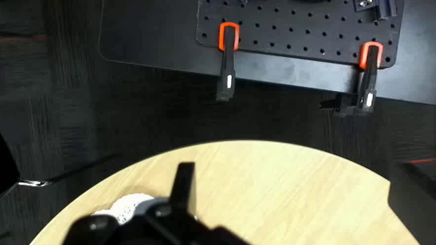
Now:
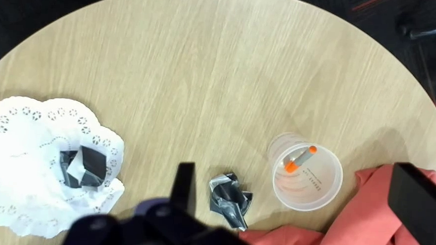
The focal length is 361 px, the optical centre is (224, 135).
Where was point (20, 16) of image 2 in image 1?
[109, 80]
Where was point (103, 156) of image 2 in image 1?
out of view
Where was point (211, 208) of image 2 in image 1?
out of view
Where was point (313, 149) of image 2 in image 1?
out of view
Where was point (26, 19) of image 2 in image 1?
[112, 84]
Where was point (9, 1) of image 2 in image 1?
[104, 65]
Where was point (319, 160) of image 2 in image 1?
out of view
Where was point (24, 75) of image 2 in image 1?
[158, 178]
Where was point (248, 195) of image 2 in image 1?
out of view
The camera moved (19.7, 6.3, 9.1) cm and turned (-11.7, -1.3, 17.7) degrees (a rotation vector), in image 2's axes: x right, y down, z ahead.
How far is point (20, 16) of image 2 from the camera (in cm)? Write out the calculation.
Match in image 1: (109, 80)
Lens distortion: small
With the camera's turn undone = (109, 80) rotated by (11.7, 1.3, -17.7) degrees = (90, 42)
Parallax in x = 90 - 20 = 70 px
Pixels from centre = 90 - 224 = -134 px
Depth = (focal length * move right - pixels from centre * move ahead) / parallax = (361 * 19.7 - (-134) * 9.1) / 70 = (7111.7 - (-1219.4)) / 70 = 8331.1 / 70 = 119.0 cm
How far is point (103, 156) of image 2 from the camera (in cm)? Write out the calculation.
Match in image 1: out of view, so can't triangulate
Estimated depth ≈ 54.5 cm
